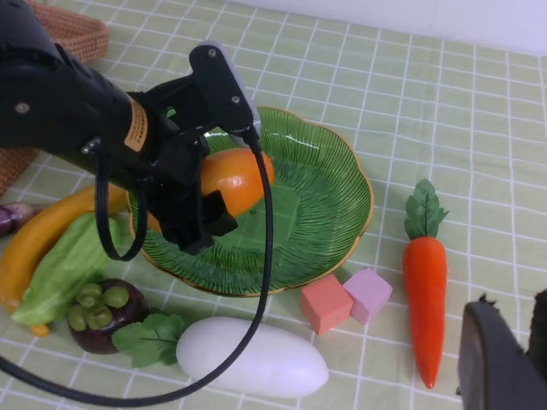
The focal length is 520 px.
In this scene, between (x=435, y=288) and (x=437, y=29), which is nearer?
(x=435, y=288)

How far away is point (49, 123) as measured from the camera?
11.25 inches

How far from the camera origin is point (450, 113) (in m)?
0.671

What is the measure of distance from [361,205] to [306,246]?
0.237 ft

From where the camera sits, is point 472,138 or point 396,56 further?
point 396,56

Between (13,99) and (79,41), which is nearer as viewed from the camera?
(13,99)

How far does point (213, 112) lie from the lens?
14.54 inches

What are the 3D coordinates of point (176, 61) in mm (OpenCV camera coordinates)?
(-133, -198, 731)

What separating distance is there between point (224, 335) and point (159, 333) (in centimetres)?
5.8

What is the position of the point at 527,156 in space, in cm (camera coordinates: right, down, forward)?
(31.5, -6.1, 62.3)

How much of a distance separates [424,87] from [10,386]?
0.587 metres

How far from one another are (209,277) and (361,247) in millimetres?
160

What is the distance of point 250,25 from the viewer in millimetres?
785

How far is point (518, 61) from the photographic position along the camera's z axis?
741 millimetres

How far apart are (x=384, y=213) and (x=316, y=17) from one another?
38.4 centimetres

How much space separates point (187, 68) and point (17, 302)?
38.2cm

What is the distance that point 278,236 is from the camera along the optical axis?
0.547m

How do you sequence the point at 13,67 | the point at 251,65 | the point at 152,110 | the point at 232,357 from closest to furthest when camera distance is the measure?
the point at 13,67
the point at 152,110
the point at 232,357
the point at 251,65

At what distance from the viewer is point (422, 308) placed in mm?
465

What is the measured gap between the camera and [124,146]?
1.088ft

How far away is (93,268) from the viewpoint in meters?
0.481

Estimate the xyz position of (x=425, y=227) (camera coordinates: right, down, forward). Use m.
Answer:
(0.154, 0.023, 0.516)

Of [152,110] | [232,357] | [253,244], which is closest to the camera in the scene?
[152,110]
